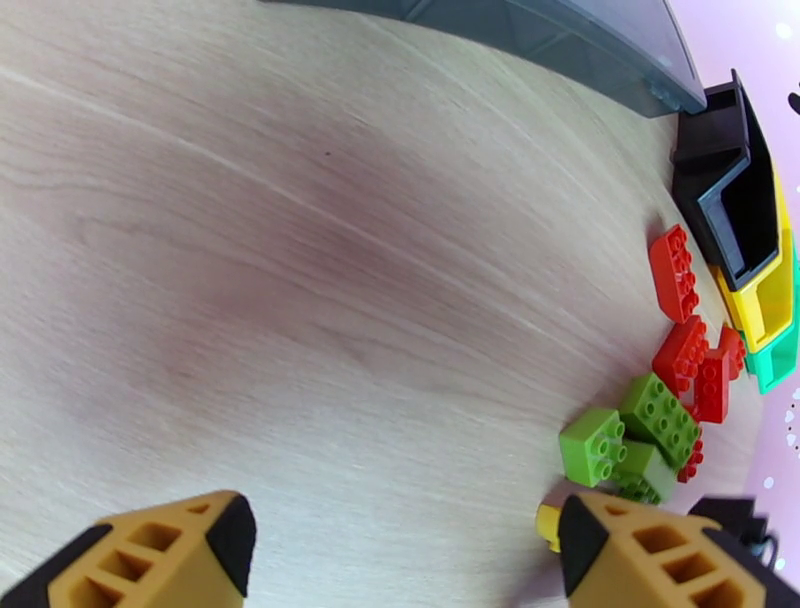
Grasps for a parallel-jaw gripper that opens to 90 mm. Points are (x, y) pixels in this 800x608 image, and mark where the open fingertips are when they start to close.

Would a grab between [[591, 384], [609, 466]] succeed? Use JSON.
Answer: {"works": false, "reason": "blocked"}

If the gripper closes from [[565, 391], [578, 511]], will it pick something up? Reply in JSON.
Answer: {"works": true}

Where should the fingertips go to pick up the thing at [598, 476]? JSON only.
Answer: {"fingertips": [[575, 490], [597, 395]]}

